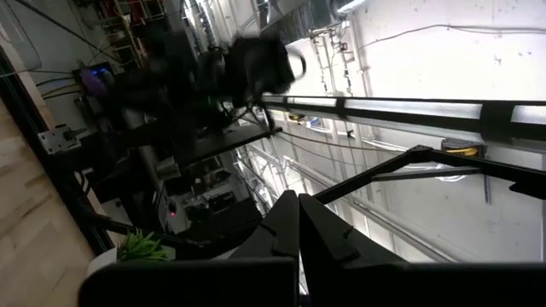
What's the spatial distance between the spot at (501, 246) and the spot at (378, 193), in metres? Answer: 1.35 metres
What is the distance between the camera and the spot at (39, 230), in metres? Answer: 0.42 metres
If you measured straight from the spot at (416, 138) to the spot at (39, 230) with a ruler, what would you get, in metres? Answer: 2.72 metres
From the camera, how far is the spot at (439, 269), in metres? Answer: 0.04 metres
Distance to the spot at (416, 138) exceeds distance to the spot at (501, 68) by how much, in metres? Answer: 0.74 metres
